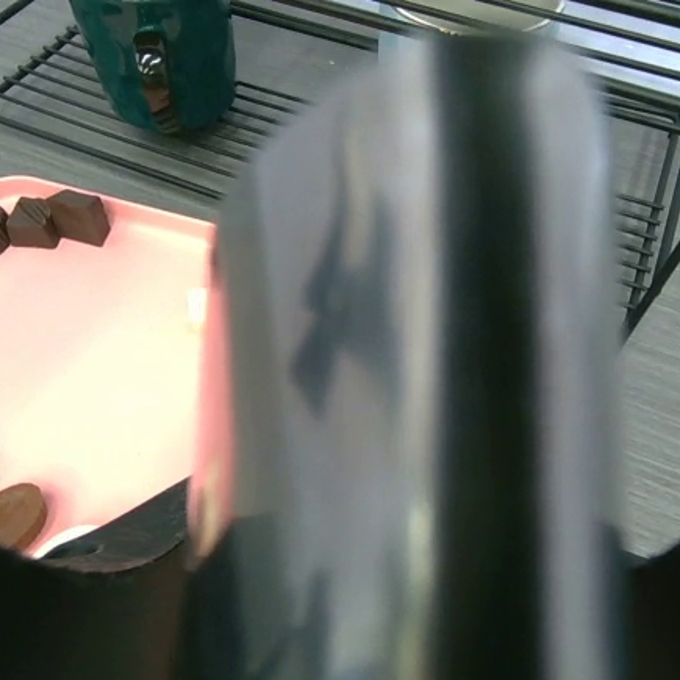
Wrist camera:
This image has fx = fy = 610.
<question>If an object at the centre and the teal mug at x=157, y=55 were listed from right to left, would the teal mug at x=157, y=55 be listed after or before the centre object?</question>
<answer>after</answer>
<question>Where would you grab the teal mug at x=157, y=55, its right or left side, to pull it in toward the middle of the image?</question>
<answer>right</answer>
